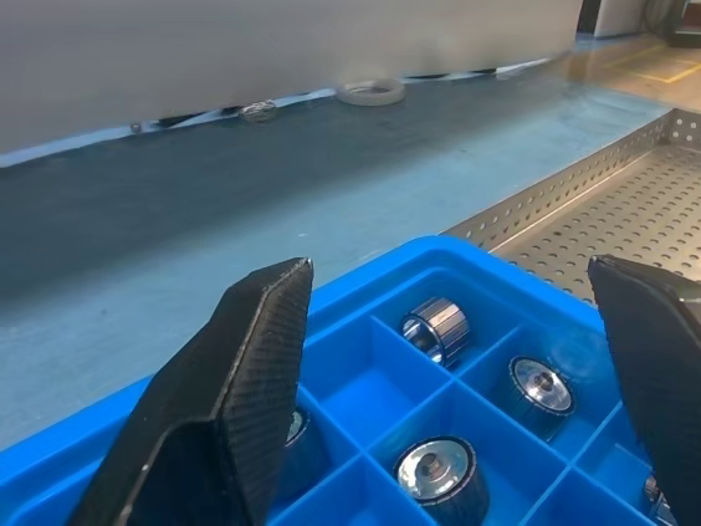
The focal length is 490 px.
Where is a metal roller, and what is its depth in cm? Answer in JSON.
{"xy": [438, 327], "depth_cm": 24.5}
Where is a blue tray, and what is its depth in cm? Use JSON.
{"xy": [377, 396], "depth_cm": 24.2}
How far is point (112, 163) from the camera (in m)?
0.465
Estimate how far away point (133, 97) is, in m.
0.493
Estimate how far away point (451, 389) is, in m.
0.213
